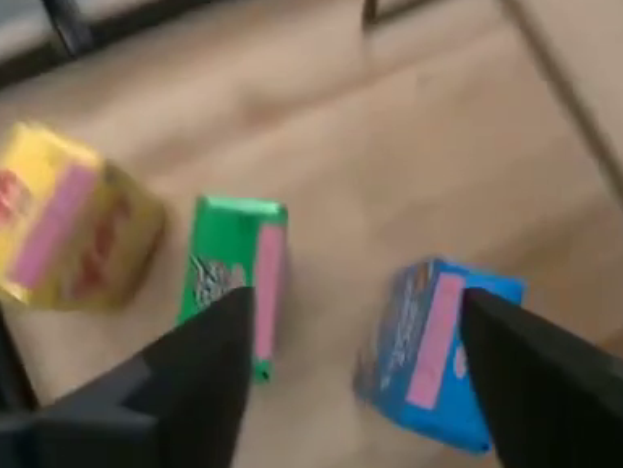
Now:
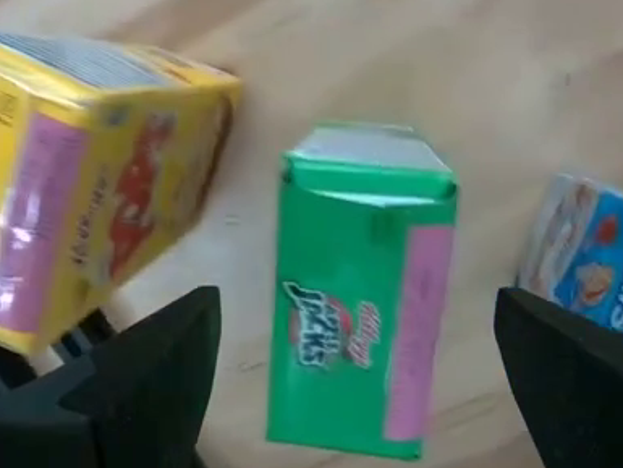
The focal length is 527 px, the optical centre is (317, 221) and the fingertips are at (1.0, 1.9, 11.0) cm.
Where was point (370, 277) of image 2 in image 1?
[239, 250]
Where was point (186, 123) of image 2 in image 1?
[138, 218]
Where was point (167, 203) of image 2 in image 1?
[115, 265]
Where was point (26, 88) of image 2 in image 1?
[68, 150]
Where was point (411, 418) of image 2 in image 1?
[264, 340]
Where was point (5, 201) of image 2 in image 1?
[41, 204]
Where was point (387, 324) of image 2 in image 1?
[248, 275]
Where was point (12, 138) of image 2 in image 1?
[54, 171]
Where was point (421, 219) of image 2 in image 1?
[267, 220]
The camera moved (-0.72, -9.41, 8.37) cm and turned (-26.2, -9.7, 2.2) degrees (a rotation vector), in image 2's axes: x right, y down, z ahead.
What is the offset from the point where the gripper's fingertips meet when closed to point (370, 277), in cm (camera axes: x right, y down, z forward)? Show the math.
In image 1: (239, 250)
Lens distortion: small
With the camera's turn undone = (239, 250) rotated by (26.2, 9.7, -2.2) degrees = (324, -1)
Parallax in y = -1 − 277 = -278 px
Pixels from centre = -1 − 221 = -222 px
Depth = (focal length × move down − pixels from centre × move ahead) / parallax = (527 × (-9.41) − (-222) × 8.37) / (-278) = (-4959.07 − (-1858.14)) / (-278) = -3100.93 / (-278) = 11.2 cm
Right of the camera = (x − centre x) × depth / focal length = (370 − 317) × 11.2 / 527 = 1.1 cm
Down from the camera = (y − centre y) × depth / focal length = (277 − 221) × 11.2 / 527 = 1.2 cm
From the fingertips = (right, down, depth) − fingertips = (1.1, 1.2, 11.2) − (1.0, 1.9, 11.0) = (0.1, -0.7, 0.2) cm
Between the fingers? yes
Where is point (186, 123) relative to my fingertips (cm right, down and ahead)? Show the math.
In image 1: (138, 218)
Lens distortion: small
With the camera's turn undone = (138, 218) rotated by (26.2, 9.7, -2.2) degrees = (215, -30)
Parallax in y = -30 − 123 = -153 px
Pixels from centre = -30 − 221 = -251 px
Depth = (focal length × move down − pixels from centre × move ahead) / parallax = (527 × (-9.41) − (-251) × 8.37) / (-153) = (-4959.07 − (-2100.87)) / (-153) = -2858.2 / (-153) = 18.7 cm
Right of the camera = (x − centre x) × depth / focal length = (186 − 317) × 18.7 / 527 = -4.6 cm
Down from the camera = (y − centre y) × depth / focal length = (123 − 221) × 18.7 / 527 = -3.5 cm
From the fingertips = (right, down, depth) − fingertips = (-4.6, -3.5, 18.7) − (1.0, 1.9, 11.0) = (-5.6, -5.4, 7.7) cm
Between the fingers? no
